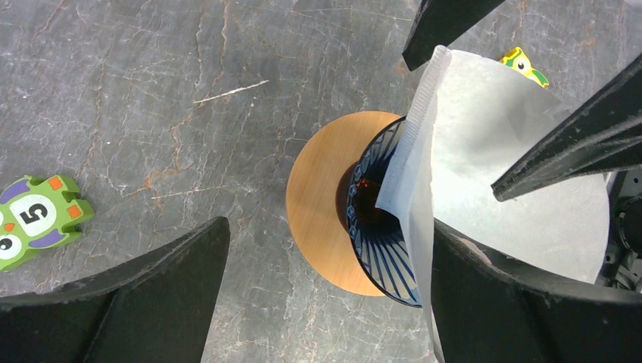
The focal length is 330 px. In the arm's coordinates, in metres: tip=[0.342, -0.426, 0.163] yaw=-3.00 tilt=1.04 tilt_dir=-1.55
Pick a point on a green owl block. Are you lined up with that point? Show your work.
Green owl block: at (43, 211)
Going straight down, the gripper lands at: (306, 225)
Error right in the image ~ -0.184 m
Error up in the image ~ 0.012 m
Image right, in the arm's axes = (cos(yaw), sin(yaw)) = (cos(-3.00), sin(-3.00)) = (-0.990, -0.141)
Image up, in the arm's axes = (-sin(yaw), cos(yaw)) = (0.141, -0.990)
Move = error right * image right + error up * image up = -0.184 * (-0.990, -0.141) + 0.012 * (0.141, -0.990) = (0.184, 0.014) m
Goal = tip + move = (0.342, -0.426) + (0.184, 0.014) = (0.526, -0.412) m
Length of the move = sqrt(0.184**2 + 0.014**2) = 0.185 m
Lined up (within 0.02 m)? 0.185 >= 0.02, so no
